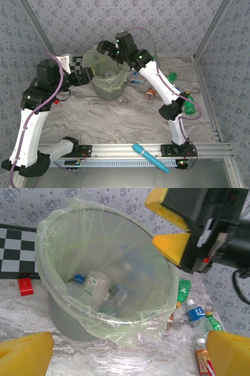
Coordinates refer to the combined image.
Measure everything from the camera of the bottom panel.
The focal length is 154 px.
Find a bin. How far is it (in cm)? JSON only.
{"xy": [50, 290], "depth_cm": 21.1}
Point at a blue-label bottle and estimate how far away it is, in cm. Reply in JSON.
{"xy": [195, 313], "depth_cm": 63.8}
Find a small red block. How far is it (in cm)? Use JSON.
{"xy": [25, 285], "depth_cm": 44.3}
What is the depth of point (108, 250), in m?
0.437
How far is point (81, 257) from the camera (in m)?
0.415
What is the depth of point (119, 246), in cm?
42.3
